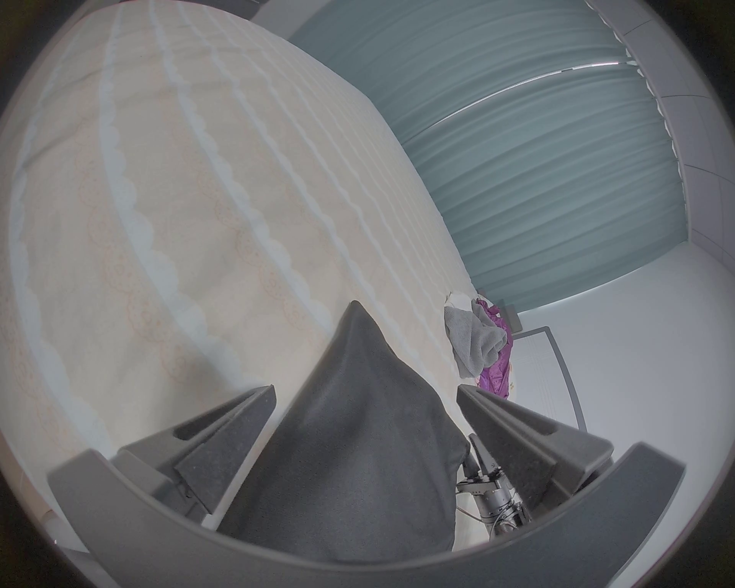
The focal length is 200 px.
Which lies at a shorter distance from the camera: point 226,407 or point 229,267?
a) point 226,407
b) point 229,267

a

Looking at this photo, is point 397,125 or point 412,225 farther from where the picture was taken?
a) point 397,125
b) point 412,225

a

Would point 319,260 be farther from the viewpoint than point 526,193?
a) No
b) Yes

a

